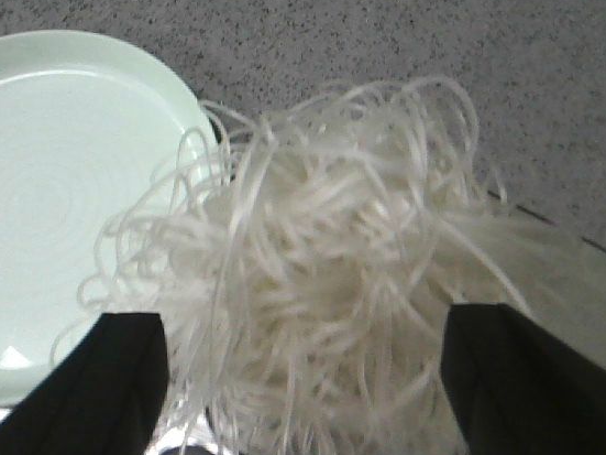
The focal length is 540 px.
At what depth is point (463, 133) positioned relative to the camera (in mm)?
299

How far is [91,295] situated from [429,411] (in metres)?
0.155

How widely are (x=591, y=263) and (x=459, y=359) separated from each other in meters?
0.150

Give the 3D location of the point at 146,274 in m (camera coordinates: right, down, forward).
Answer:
(-0.068, 0.021, 0.238)

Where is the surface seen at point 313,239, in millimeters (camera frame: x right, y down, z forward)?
(3, 4, 166)

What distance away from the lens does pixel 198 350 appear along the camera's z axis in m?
0.186

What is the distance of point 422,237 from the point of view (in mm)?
178

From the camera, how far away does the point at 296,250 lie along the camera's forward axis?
16.6cm

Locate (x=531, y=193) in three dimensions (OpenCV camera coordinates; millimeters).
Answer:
(119, -18, 286)

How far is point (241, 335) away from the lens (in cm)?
17.3

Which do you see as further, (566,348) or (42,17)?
(42,17)

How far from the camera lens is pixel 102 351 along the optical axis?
0.097m

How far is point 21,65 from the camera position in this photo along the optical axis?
28.7 cm

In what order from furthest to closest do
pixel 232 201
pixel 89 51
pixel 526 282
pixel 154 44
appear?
pixel 154 44 → pixel 89 51 → pixel 526 282 → pixel 232 201

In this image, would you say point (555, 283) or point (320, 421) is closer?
point (320, 421)

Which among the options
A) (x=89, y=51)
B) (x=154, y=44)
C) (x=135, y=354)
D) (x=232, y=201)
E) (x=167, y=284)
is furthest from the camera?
(x=154, y=44)

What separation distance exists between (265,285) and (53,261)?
13.7 cm

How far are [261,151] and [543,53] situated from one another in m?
0.230

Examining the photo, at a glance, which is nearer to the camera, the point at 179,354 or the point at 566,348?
the point at 566,348

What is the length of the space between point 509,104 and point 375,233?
0.179 m

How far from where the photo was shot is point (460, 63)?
1.037 feet

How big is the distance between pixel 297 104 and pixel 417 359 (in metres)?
0.174

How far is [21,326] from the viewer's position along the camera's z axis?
0.240m
